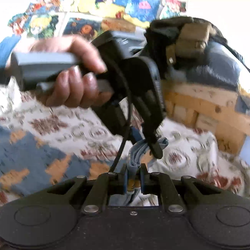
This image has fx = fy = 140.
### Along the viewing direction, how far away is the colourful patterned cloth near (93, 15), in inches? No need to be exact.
Approx. 33 inches.

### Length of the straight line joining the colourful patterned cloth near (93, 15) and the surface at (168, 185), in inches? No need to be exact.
Approx. 46 inches.

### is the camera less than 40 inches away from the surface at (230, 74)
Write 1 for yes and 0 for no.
1

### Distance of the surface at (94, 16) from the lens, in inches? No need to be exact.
Approx. 33 inches.

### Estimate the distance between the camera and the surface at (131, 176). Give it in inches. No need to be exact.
Approx. 5 inches.

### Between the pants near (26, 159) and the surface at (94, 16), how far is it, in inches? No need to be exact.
Approx. 42 inches.

